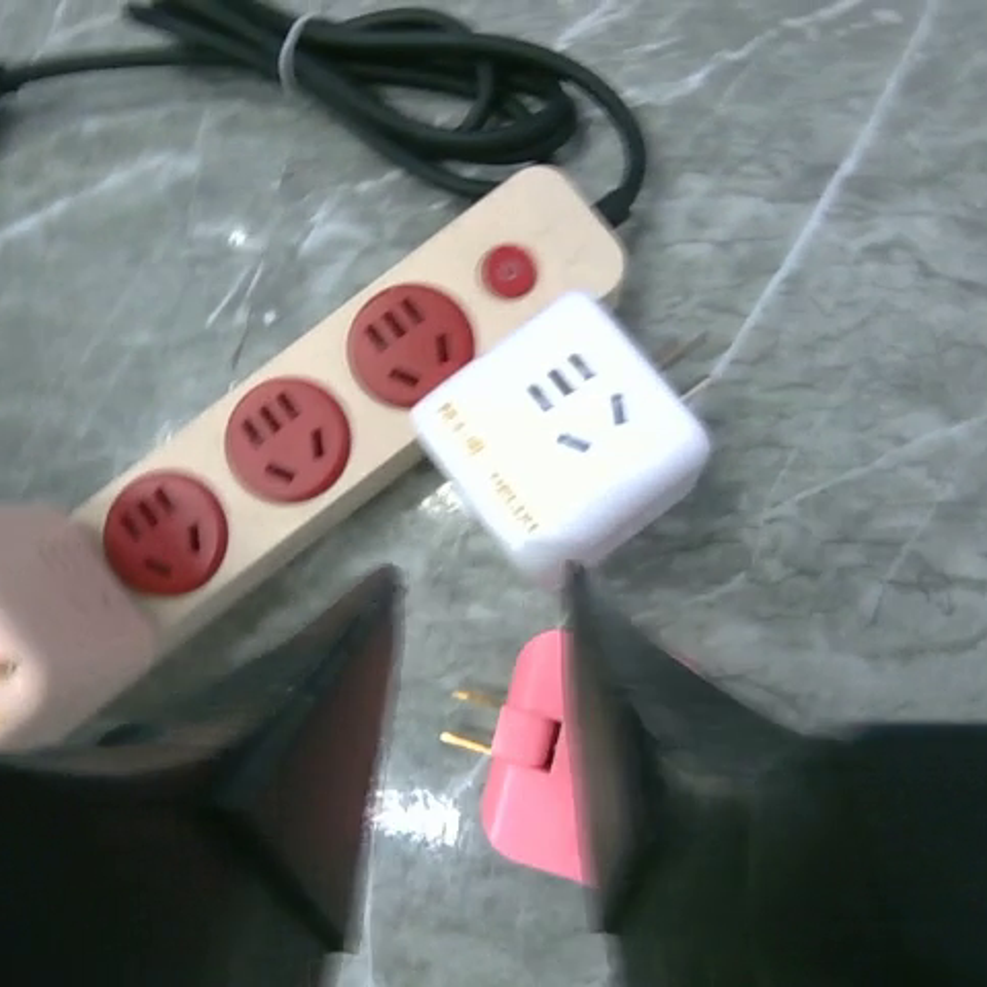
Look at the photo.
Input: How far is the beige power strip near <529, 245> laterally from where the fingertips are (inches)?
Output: right by 0.4 in
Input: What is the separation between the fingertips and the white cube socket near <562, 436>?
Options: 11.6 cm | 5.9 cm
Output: 5.9 cm
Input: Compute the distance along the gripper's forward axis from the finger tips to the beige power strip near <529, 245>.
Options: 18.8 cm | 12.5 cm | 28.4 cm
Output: 12.5 cm
